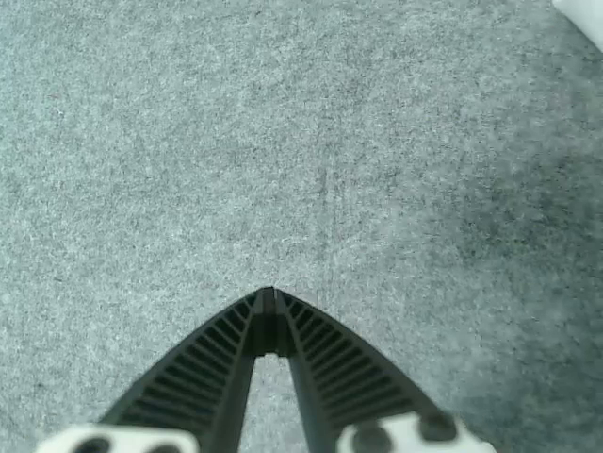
**Question:** Which is the far one, point (x=27, y=58) or point (x=19, y=422)?
**Answer:** point (x=27, y=58)

**Question:** How far back from the lens is point (x=89, y=142) (inches)? No need to be exact.
**Answer:** about 12 in

**Question:** How far away does point (x=105, y=88) sit from the point where this was shot (inches)? No need to be exact.
**Answer:** about 12 in

**Question:** i need the depth for point (x=295, y=37)
In inches, please. No need to be exact.
**Answer:** about 11 in

**Question:** Quick check: how far is point (x=39, y=176) from point (x=295, y=37) (inches)? No need to be exact.
**Answer:** about 8 in

**Question:** What is the distance between the camera and point (x=154, y=260) (inches)? No need to be exact.
**Answer:** about 11 in

